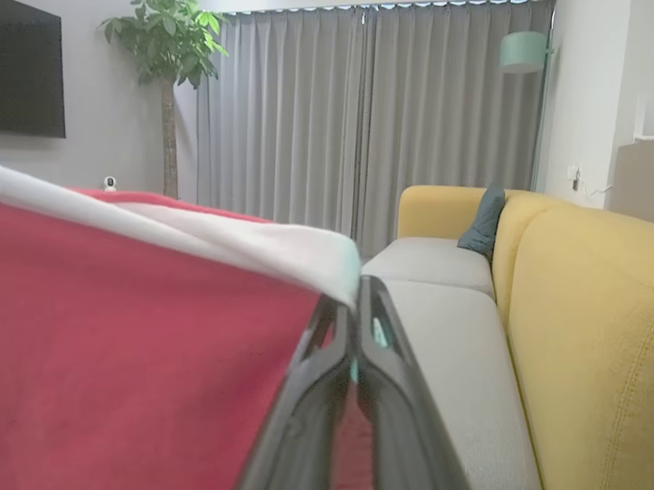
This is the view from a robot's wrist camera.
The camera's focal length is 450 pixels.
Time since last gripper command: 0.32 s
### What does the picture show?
A gripper holds a red and white cloth in a living room with a yellow and grey sofa, a tall plant and grey curtains.

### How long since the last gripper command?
0.32 s

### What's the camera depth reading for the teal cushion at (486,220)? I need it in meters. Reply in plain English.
The teal cushion at (486,220) lies at roughly 2.30 meters from the camera.

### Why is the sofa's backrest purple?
The sofa's backrest is yellow, not purple.

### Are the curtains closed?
Yes, they are.

